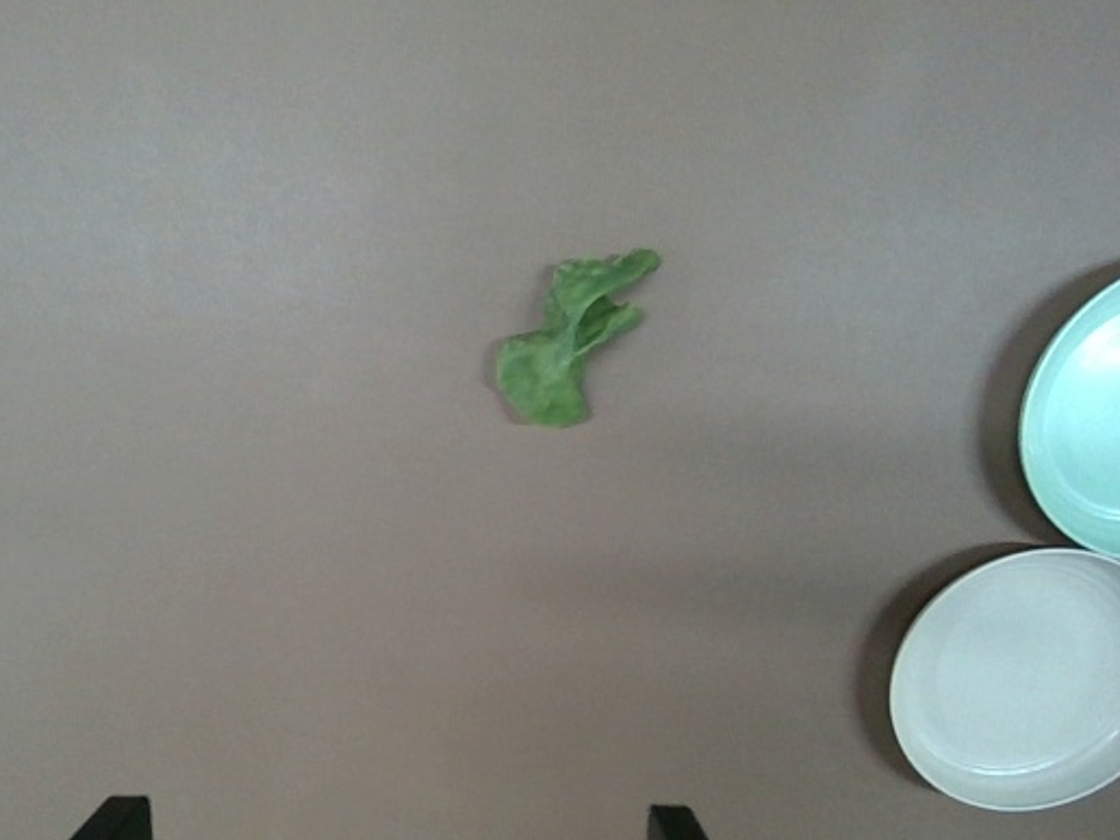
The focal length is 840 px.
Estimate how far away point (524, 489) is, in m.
0.58
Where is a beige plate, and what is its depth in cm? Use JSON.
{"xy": [1023, 678], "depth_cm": 60.1}
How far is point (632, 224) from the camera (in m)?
0.54
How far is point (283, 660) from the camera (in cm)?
62.2
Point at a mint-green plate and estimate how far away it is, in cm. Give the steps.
Location: (1088, 411)
Opposite edges: (1079, 309), (1079, 543)
Size in pixels = 543 - 309 = 234 px
True size ≈ 15.4 cm
Depth = focal length · true size / size in pixels = 840 · 15.4 / 234 = 55.3 cm
